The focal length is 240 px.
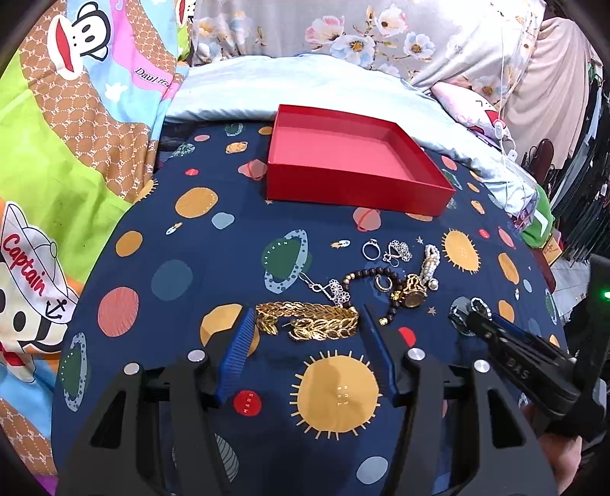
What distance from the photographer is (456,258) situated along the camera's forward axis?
0.252 meters

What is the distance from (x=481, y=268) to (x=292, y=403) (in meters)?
0.281

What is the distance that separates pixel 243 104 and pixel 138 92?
0.834ft

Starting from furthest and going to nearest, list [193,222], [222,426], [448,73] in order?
1. [448,73]
2. [193,222]
3. [222,426]

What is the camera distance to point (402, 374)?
6.3 centimetres

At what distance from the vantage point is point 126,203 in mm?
279

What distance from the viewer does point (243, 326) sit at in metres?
0.091

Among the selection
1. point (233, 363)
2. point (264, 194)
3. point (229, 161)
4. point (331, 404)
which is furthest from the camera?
point (229, 161)

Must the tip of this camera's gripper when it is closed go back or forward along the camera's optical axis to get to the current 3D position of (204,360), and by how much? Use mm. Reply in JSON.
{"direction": "back", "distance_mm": 65}

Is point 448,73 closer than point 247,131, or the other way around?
point 247,131

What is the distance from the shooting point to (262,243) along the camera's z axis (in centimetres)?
22.6

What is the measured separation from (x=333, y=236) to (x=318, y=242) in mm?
19

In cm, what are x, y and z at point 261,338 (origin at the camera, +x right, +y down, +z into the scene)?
(-3.3, 6.8, 16.6)

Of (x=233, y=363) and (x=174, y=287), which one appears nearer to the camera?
(x=233, y=363)

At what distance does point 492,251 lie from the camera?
0.899 feet

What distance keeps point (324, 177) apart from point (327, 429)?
0.233 m

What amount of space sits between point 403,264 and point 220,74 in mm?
812

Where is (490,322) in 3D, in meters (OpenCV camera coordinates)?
(0.162, 0.065, 0.150)

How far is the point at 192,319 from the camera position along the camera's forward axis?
0.541 ft

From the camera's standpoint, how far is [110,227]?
9.85 inches

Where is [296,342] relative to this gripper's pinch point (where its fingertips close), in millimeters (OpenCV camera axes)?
(-6, 36, 38)

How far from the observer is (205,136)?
371mm

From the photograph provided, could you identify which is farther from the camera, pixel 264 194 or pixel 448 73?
pixel 448 73

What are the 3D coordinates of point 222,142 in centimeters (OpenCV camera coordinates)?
(-14.2, -18.2, 35.6)

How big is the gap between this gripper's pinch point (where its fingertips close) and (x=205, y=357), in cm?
7.2

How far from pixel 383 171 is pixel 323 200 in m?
0.151

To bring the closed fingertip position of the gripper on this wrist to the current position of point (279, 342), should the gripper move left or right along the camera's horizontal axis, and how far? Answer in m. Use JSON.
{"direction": "left", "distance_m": 0.019}
